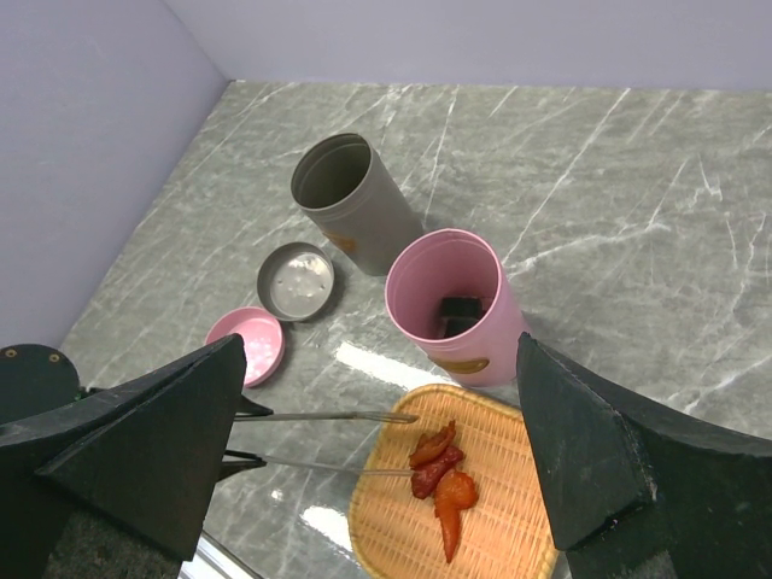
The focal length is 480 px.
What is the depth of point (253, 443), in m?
0.591
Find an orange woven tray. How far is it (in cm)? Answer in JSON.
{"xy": [395, 531], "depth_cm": 46.8}
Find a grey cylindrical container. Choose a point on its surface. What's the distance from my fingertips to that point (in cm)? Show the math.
Where the fingertips would meet: at (378, 346), depth ≈ 14.9 cm
Grey cylindrical container: at (346, 210), depth ≈ 50.3 cm
Ahead = object depth − fingertip depth = 50.3 − 14.9 = 35.4 cm
Right of the fingertips ≈ -4.6 cm
Down from the fingertips ≈ -10.0 cm
Distance = √(ahead² + right² + down²) = √(35.4² + (-4.6)² + (-10.0)²) = 37.1 cm
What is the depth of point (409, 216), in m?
0.586
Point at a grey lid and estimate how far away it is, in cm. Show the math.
Location: (296, 278)
Edge pixels: (296, 243), (296, 320)
Size in pixels = 320 − 243 = 77 px
True size ≈ 10.7 cm
Depth = focal length × true size / size in pixels = 480 × 10.7 / 77 = 66.7 cm
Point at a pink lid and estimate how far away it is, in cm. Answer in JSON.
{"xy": [256, 325], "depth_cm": 65.7}
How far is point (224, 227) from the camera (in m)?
0.795
